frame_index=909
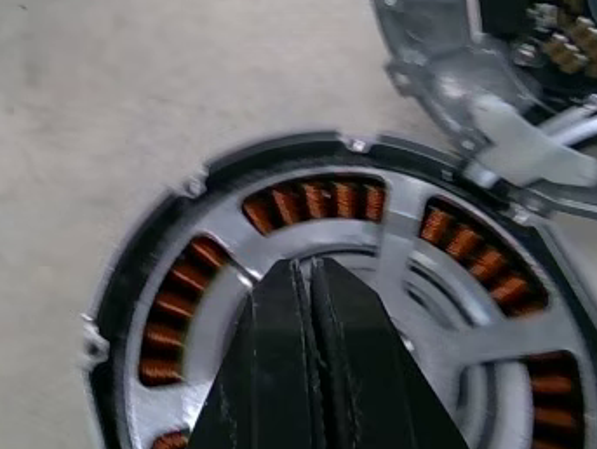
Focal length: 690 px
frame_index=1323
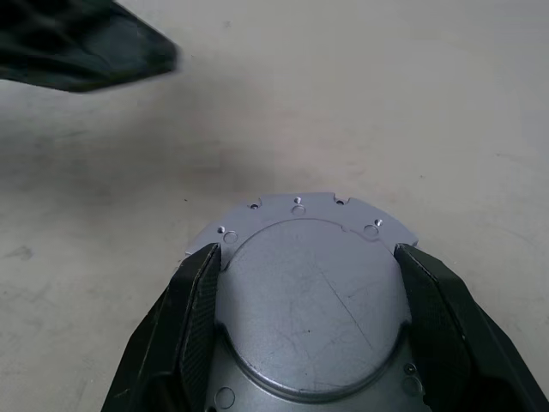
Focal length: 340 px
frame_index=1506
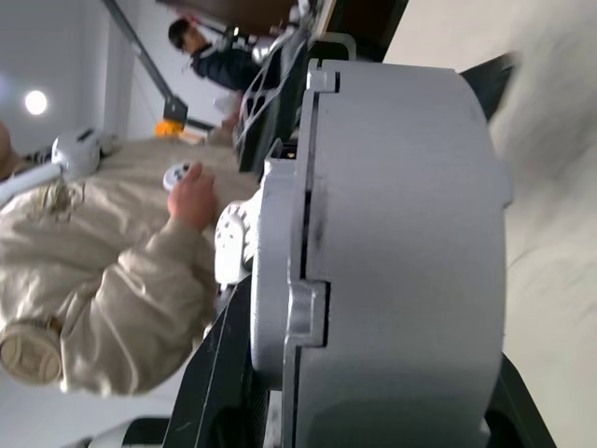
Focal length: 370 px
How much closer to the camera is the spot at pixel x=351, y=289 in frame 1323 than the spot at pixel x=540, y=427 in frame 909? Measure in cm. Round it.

3 cm.

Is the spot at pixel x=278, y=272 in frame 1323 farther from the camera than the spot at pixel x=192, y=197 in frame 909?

No.

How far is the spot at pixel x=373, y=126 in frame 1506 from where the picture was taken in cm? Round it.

~6 cm.

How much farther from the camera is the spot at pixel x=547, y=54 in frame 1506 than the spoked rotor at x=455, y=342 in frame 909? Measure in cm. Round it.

11 cm.

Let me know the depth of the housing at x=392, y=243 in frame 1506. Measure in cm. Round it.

~6 cm.

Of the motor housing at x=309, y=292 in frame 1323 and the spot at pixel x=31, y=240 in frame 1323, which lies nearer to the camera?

The motor housing at x=309, y=292 in frame 1323.

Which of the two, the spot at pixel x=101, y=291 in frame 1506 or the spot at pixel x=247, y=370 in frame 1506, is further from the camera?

The spot at pixel x=101, y=291 in frame 1506.

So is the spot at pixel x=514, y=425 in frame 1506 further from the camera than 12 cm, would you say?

No.

